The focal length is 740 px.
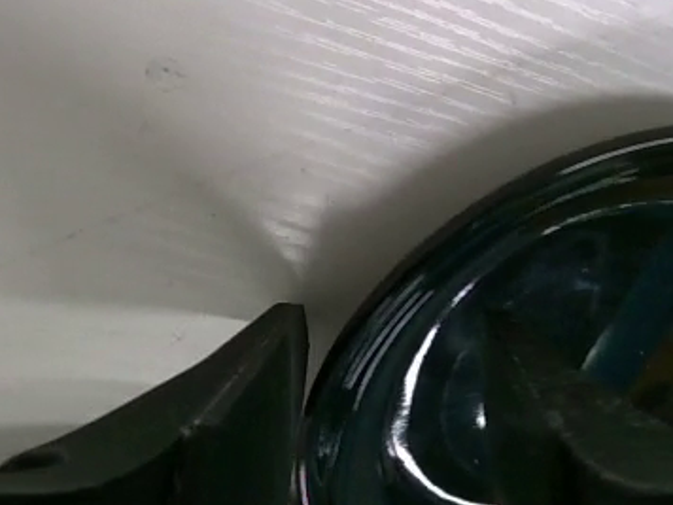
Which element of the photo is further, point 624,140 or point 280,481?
point 624,140

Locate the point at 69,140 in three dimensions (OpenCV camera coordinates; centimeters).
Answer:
(-4.3, -1.8, 12.4)

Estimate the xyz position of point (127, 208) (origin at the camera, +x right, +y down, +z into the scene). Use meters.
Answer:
(-0.036, -0.008, 0.132)

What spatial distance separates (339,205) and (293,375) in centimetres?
3.3

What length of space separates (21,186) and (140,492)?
77 mm

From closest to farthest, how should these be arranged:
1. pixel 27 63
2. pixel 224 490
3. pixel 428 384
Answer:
1. pixel 224 490
2. pixel 27 63
3. pixel 428 384

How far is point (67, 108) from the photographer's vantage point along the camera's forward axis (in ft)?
0.40

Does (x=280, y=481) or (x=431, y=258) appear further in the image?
(x=431, y=258)

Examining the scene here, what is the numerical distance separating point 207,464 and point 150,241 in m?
0.06

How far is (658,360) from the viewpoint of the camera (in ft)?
0.56

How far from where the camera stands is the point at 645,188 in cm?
14.1

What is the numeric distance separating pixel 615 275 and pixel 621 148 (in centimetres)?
3.3

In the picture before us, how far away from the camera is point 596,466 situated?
67 millimetres

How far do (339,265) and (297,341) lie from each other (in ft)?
0.07

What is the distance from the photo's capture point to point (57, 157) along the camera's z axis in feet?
0.41

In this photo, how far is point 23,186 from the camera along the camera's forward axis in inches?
4.99

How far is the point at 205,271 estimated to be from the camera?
0.468 ft

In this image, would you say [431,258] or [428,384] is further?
[428,384]

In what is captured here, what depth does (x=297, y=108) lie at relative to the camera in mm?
127

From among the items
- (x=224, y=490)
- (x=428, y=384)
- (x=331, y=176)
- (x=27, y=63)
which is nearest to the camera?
(x=224, y=490)

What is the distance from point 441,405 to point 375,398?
0.71 inches

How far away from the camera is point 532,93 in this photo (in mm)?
133

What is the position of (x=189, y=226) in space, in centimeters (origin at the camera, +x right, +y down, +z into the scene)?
(-2.6, -0.5, 13.6)
